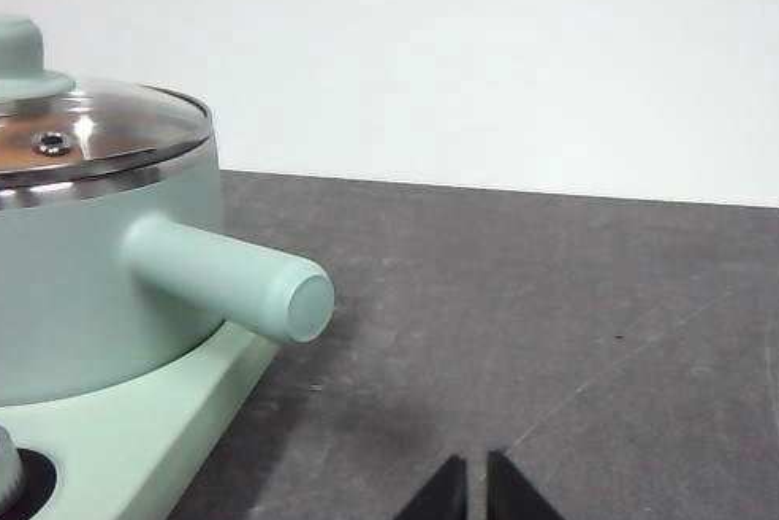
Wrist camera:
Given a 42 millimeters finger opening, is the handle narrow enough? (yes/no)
Yes

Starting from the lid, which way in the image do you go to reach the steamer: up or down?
Down

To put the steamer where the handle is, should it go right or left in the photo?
Right

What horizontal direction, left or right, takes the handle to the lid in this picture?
Left

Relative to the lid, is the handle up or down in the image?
Down

